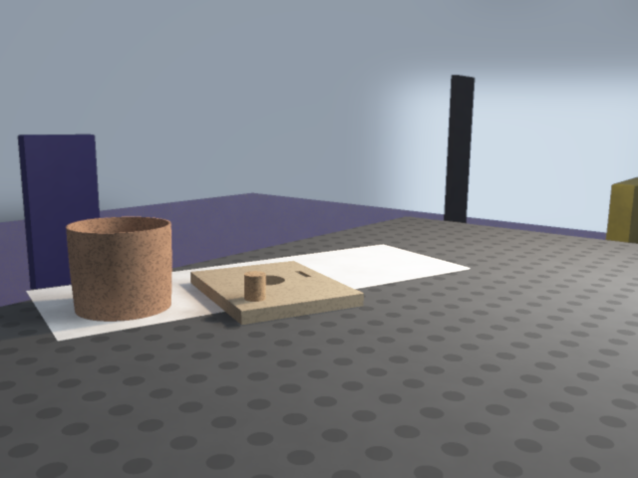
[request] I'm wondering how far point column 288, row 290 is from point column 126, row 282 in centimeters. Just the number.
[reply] 19.4
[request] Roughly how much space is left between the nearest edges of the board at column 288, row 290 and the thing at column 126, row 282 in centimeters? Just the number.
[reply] 4.6
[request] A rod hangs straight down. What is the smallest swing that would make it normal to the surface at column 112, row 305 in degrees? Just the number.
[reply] 87
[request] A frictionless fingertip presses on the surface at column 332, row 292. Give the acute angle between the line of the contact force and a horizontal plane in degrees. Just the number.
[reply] 89
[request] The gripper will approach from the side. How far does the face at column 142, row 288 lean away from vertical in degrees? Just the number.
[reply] 2
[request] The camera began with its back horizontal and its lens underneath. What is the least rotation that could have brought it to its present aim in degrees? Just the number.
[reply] 79
